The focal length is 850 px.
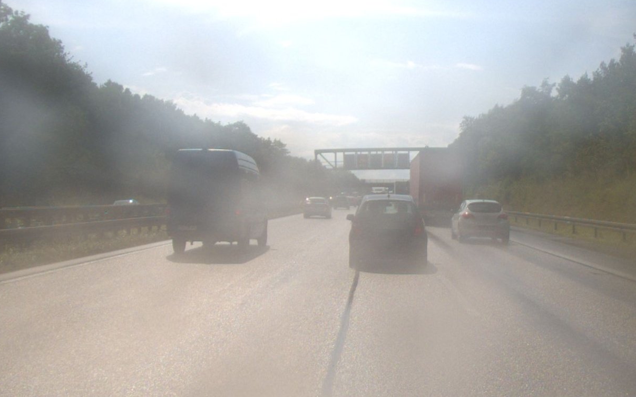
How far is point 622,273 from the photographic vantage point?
57.5 feet

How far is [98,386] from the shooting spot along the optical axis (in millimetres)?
6923

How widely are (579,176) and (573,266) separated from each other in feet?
140

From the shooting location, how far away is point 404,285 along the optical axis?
14850 millimetres

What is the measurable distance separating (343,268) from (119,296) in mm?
6063

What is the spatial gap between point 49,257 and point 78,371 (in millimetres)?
12393

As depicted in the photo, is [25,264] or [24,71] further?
[24,71]

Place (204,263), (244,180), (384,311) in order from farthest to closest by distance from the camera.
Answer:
1. (244,180)
2. (204,263)
3. (384,311)

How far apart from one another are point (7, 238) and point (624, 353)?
46.7 ft

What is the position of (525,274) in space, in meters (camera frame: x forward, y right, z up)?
(17.09, 4.24, -1.48)

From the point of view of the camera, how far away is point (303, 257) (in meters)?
21.6

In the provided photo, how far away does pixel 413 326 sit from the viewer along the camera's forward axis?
998 cm

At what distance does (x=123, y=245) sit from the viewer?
24.9 meters

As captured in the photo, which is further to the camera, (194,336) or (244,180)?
(244,180)

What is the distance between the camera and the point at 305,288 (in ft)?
47.2

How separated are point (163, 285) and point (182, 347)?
21.3 feet

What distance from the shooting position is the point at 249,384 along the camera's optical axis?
23.1 ft

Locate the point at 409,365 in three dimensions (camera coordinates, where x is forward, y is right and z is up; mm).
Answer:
(7726, 834, -1453)

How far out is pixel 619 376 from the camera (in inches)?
279

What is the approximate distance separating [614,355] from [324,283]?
7807 millimetres

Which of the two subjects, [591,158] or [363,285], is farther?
[591,158]

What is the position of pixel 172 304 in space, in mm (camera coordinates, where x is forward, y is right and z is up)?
(12215, -2036, -1421)

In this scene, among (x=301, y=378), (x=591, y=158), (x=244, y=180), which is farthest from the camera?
(x=591, y=158)
